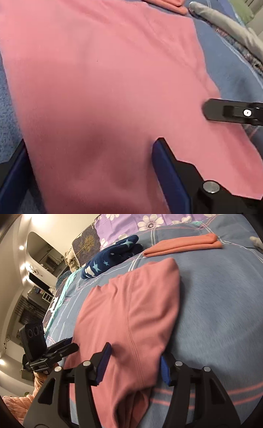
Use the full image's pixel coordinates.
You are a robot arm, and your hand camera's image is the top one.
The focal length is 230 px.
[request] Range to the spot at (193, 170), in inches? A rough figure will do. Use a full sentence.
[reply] Seen from the camera, the spot at (193, 170) lies at a depth of 4 in.
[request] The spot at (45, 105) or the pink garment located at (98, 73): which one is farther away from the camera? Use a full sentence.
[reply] Of the pair the spot at (45, 105) and the pink garment located at (98, 73), the one farther out is the pink garment located at (98, 73).
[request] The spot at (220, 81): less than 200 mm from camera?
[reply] No
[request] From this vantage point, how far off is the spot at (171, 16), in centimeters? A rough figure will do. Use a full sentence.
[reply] The spot at (171, 16) appears at a camera distance of 27 cm.
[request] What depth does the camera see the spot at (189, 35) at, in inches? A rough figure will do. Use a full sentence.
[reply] In this image, the depth of the spot at (189, 35) is roughly 11 in.
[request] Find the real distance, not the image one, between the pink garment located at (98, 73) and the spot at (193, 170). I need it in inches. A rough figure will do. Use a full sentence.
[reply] In the real scene, the pink garment located at (98, 73) and the spot at (193, 170) are separated by 3 in, point to point.
